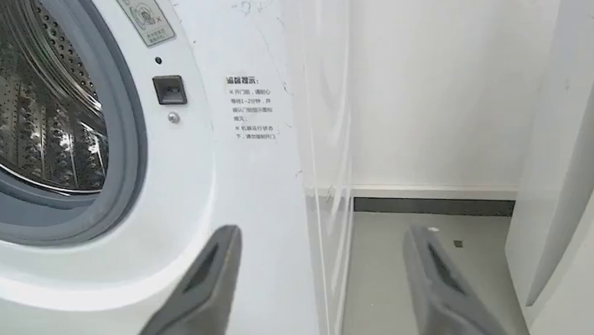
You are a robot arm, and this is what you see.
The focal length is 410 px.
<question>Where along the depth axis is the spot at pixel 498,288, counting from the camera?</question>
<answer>0.708 m</answer>
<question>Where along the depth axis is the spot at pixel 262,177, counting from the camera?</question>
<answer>0.324 m</answer>
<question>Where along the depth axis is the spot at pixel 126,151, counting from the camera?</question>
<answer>0.360 m</answer>
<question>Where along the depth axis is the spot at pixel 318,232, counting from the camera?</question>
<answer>0.392 m</answer>
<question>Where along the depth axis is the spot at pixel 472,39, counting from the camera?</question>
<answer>0.723 m</answer>
